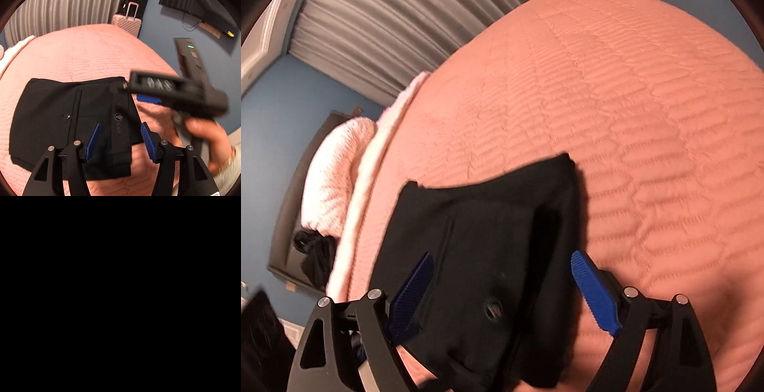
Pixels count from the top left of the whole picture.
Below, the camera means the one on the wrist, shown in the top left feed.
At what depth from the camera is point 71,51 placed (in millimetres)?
374

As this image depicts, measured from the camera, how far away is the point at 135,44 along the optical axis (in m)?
0.56

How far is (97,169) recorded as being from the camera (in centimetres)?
14.6

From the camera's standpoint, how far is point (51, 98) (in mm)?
203

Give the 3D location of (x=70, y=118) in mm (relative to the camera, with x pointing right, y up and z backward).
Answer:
(-114, -40, -191)

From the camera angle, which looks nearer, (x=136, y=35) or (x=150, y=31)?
(x=150, y=31)

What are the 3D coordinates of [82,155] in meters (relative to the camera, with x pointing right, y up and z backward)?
(-0.032, -0.046, -0.065)

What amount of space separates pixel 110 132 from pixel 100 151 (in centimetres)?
4.8

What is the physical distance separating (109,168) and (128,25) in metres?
1.61

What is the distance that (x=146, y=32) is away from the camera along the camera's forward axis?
1.11 m

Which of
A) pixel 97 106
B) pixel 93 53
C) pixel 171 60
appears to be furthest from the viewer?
pixel 171 60

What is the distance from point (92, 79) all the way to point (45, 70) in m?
0.22

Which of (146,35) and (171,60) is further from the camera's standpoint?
(146,35)

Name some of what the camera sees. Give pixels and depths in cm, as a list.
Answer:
- pink quilted bed [84, 57]: 35.6 cm
- pink suitcase [127, 22]: 104.3 cm

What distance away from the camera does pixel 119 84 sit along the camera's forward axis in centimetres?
16.7

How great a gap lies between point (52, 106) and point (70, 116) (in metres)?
0.07

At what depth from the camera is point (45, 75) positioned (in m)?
0.26

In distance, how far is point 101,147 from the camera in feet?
0.56
